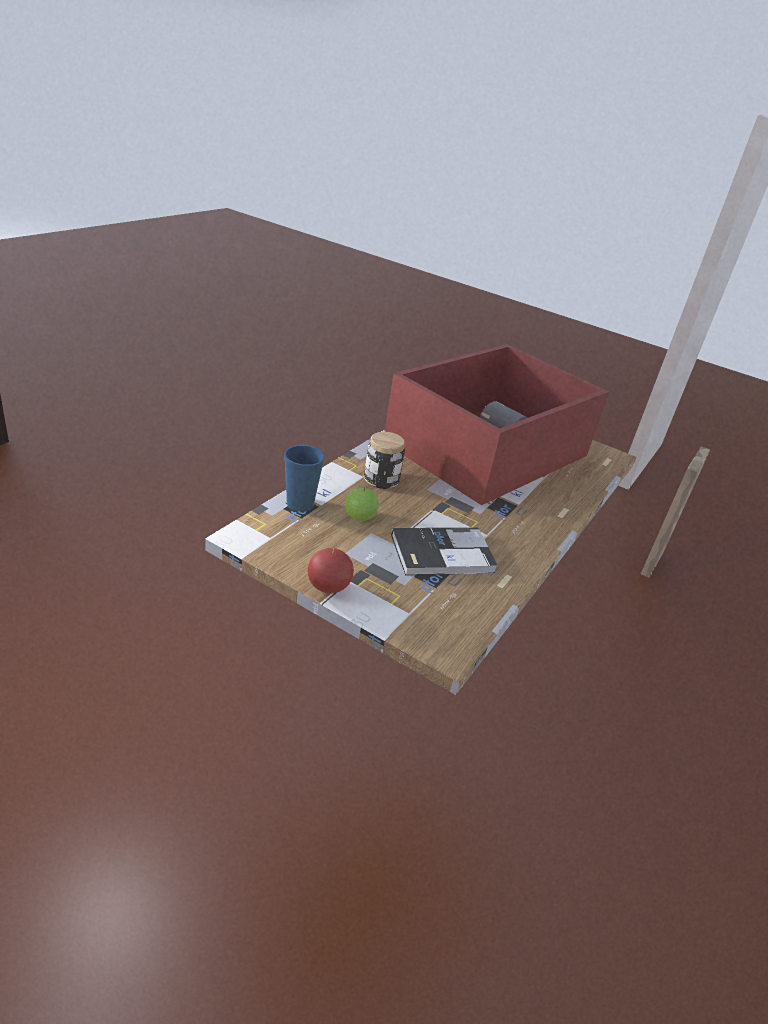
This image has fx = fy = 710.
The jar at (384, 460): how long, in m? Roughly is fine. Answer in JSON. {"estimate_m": 0.1}
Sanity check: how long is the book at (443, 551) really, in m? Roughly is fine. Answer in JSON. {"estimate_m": 0.2}
